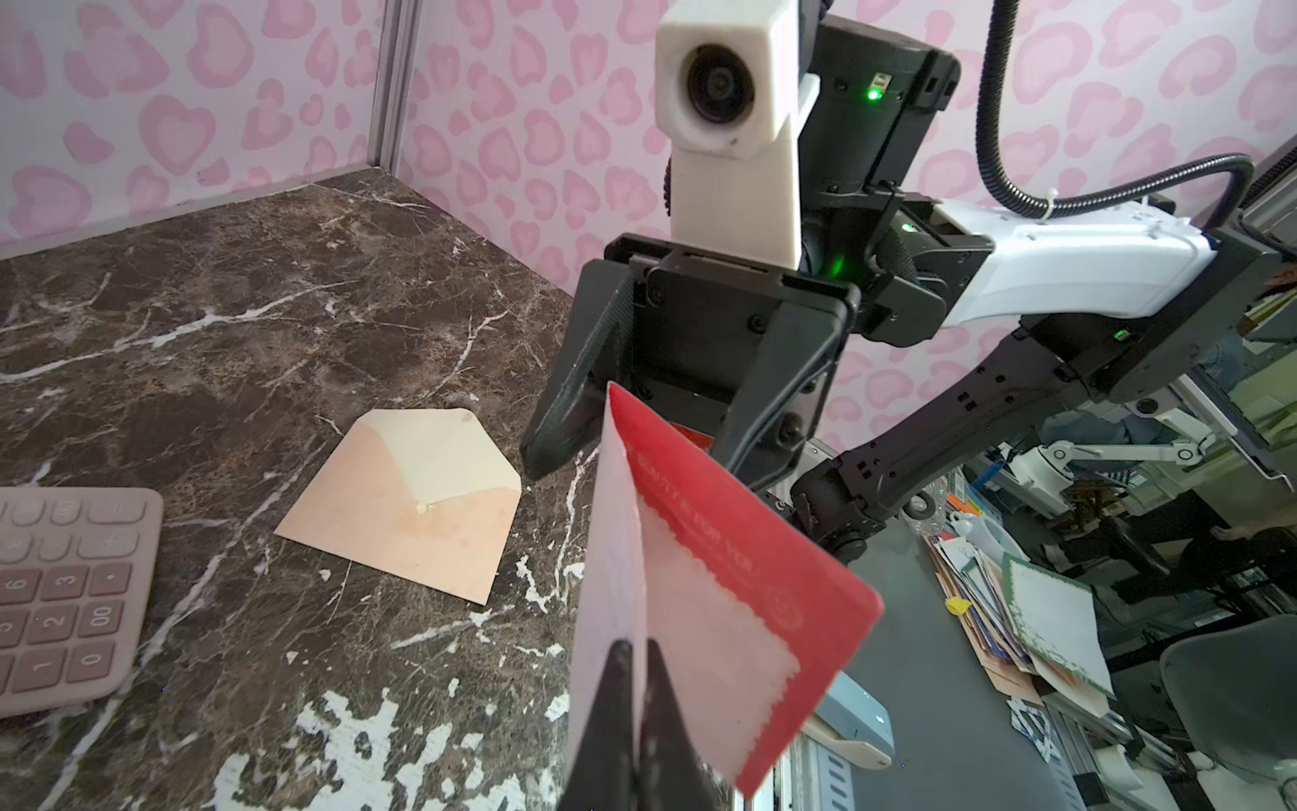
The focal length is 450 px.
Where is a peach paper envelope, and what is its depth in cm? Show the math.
Pixel: (407, 502)
Opposite edges: (379, 569), (433, 410)
Span in pixels = √((433 - 379)² + (569 - 410)²) = 168 px
True span ≈ 15.4 cm
Distance from the camera = focal length × true span / span in pixels = 450 × 15.4 / 168 = 41.2 cm
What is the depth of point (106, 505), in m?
0.282
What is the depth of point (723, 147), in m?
0.138
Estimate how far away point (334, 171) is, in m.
0.639
